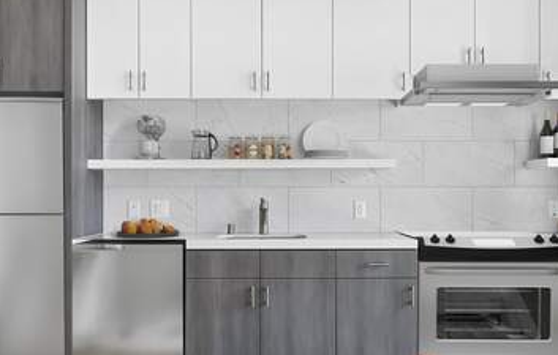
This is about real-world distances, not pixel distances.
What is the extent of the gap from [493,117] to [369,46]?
3.27ft

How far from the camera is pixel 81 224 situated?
423 cm

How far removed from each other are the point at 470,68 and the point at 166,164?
1832 mm

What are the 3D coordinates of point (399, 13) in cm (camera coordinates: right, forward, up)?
(71, 441, 97)

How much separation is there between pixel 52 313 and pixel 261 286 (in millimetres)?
1158

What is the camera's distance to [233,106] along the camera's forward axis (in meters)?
4.78

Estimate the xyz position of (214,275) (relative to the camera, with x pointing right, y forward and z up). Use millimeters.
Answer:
(-360, 4081, -546)

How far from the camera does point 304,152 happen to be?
4760mm

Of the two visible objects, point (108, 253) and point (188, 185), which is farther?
point (188, 185)

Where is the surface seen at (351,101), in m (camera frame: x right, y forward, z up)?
(0.47, 4.78, 0.49)

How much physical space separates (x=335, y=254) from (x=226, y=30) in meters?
1.48

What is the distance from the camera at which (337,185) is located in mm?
4761

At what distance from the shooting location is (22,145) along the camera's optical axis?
4061 mm

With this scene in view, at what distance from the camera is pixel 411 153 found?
4774mm

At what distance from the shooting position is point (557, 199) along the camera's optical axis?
4731 millimetres

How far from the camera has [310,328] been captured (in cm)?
406

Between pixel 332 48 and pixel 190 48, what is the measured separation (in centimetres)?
84

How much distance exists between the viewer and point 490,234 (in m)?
4.26

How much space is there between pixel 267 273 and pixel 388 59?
1.46 meters
